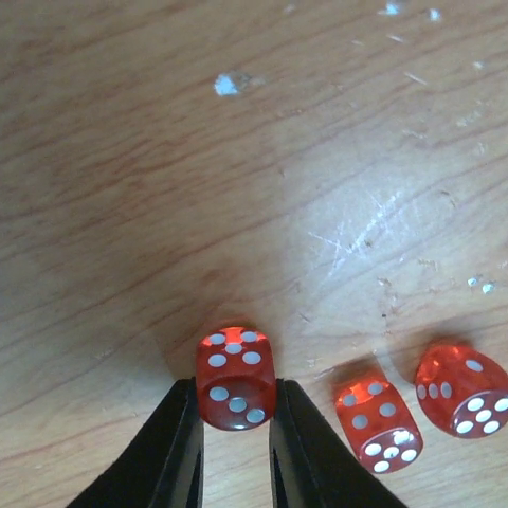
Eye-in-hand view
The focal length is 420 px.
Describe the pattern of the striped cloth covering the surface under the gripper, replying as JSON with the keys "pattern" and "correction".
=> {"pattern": null, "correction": "The surface isn't covered with a striped cloth; it is bare, with a wood-grain look."}
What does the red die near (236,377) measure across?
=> 1.6 cm
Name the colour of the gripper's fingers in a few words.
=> black
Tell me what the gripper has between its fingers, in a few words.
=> a red die
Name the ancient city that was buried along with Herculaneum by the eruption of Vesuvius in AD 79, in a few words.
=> Pompeii
